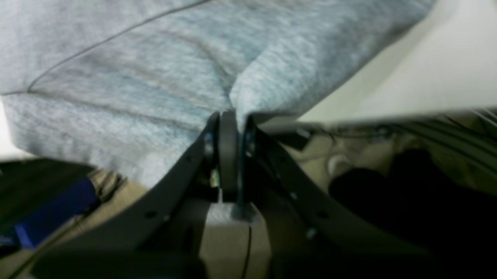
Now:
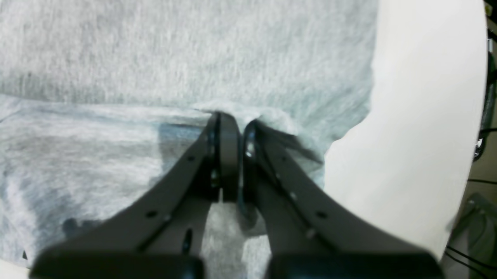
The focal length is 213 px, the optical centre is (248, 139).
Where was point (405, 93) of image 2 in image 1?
out of view
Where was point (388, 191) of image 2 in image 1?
out of view
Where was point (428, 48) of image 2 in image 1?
out of view
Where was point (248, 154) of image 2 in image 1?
moved
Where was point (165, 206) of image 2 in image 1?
on the gripper
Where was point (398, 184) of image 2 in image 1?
out of view
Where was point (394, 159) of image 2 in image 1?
out of view
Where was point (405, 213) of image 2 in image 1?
out of view
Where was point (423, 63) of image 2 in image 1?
out of view
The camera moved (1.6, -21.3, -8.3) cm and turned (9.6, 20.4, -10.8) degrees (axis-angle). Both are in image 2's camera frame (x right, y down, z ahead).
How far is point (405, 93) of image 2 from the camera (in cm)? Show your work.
Same point in image 1: out of view, so can't triangulate
Depth ≈ 18.6 cm
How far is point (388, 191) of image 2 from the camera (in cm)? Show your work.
Same point in image 1: out of view, so can't triangulate
Depth ≈ 20.4 cm
